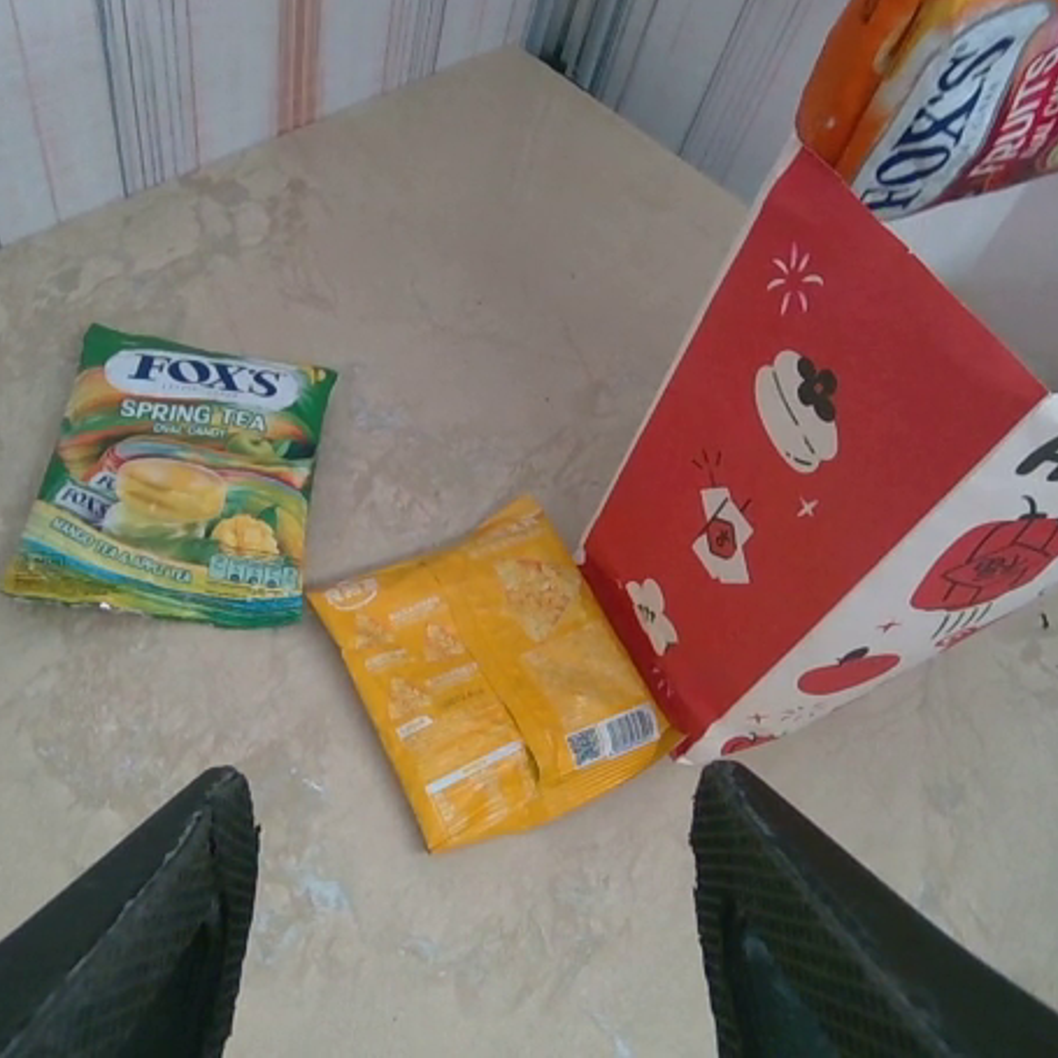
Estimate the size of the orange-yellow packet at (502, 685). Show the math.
Real size ≈ 13.3 cm
Opposite edges: (438, 551), (562, 811)
Size in pixels = √((562 − 438)² + (811 − 551)²) = 288 px
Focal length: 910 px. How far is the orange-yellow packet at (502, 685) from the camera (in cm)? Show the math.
Depth = focal length × real size / size in pixels = 910 × 13.3 / 288 = 42.0 cm
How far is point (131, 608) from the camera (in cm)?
41.2
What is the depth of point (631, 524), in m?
0.414
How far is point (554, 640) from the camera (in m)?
0.438
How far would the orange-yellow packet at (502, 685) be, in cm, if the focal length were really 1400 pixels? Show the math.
Depth = focal length × real size / size in pixels = 1400 × 13.3 / 288 = 64.7 cm
